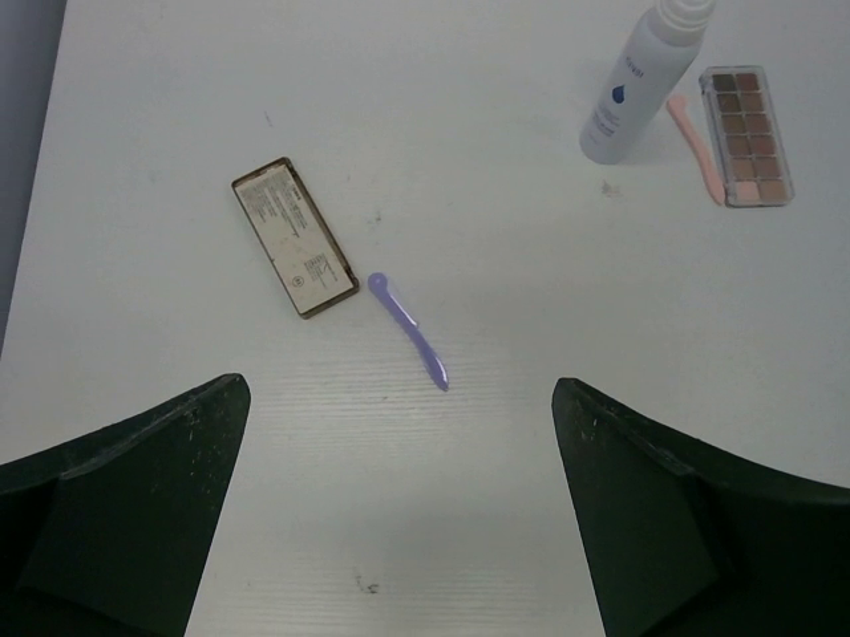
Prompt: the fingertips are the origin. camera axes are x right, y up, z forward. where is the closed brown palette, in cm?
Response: (-9.2, 8.6, 25.3)

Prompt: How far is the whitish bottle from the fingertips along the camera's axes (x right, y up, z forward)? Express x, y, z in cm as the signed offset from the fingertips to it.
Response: (15.1, 17.9, 19.3)

